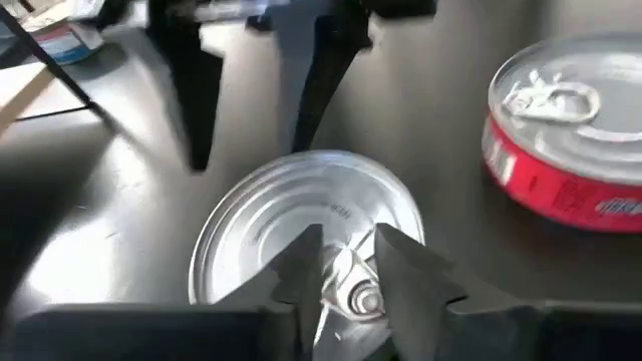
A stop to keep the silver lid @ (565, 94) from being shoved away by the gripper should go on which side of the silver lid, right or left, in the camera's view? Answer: right
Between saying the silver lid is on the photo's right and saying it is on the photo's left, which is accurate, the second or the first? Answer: the first
